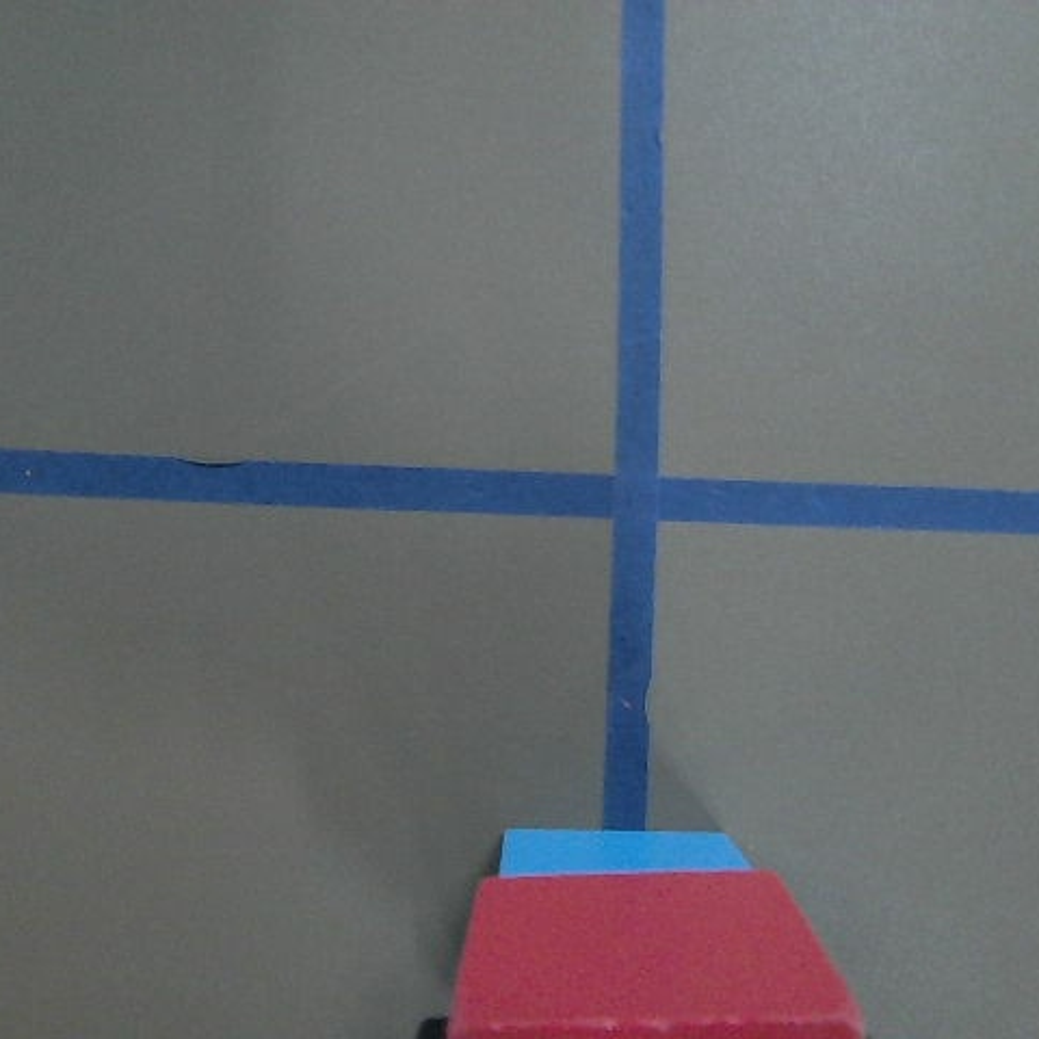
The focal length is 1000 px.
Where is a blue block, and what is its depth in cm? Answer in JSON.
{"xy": [533, 853], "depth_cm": 21.5}
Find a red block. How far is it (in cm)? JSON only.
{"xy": [624, 953], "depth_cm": 14.5}
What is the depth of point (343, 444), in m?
0.230
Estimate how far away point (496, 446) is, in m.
0.231
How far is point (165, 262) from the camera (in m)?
0.230
